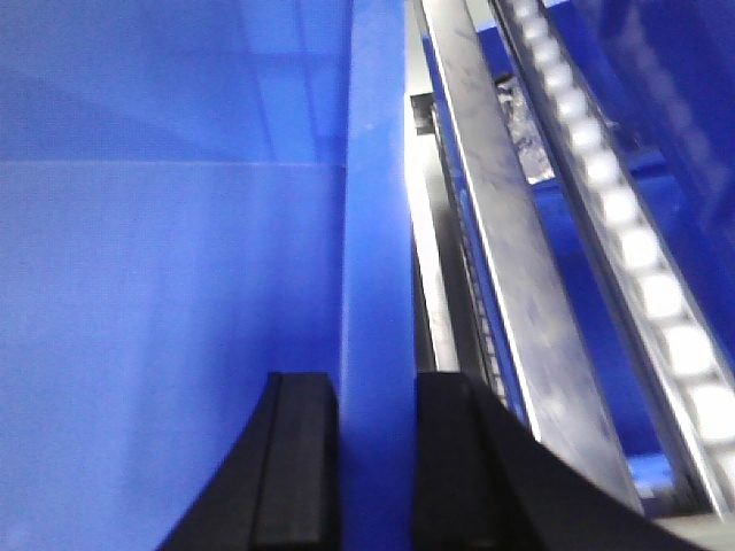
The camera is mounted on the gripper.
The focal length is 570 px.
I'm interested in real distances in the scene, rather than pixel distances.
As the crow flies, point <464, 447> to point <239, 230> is 24 cm.
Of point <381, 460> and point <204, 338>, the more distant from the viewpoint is point <204, 338>.
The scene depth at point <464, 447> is 9 cm.
